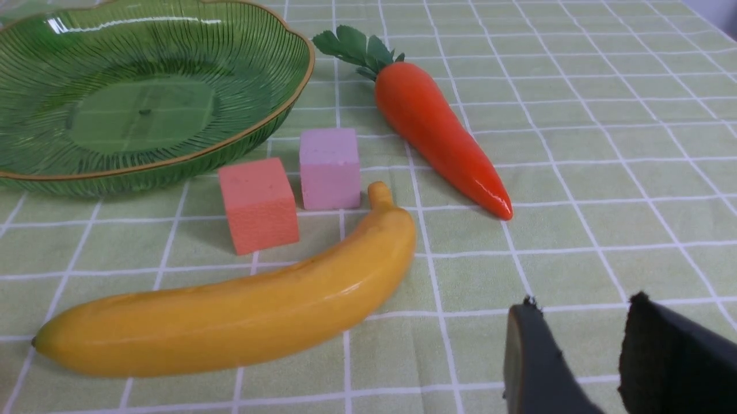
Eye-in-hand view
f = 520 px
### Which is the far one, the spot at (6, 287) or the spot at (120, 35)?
the spot at (120, 35)

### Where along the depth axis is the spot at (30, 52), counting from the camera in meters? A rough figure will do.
0.40 m

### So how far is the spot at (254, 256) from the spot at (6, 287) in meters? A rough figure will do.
0.13 m

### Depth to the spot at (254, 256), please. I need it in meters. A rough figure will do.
0.29 m

